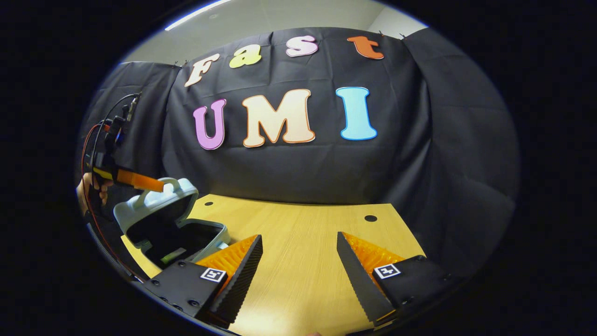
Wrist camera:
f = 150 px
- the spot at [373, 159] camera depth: 64.0cm
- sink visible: No
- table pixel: [303, 224]
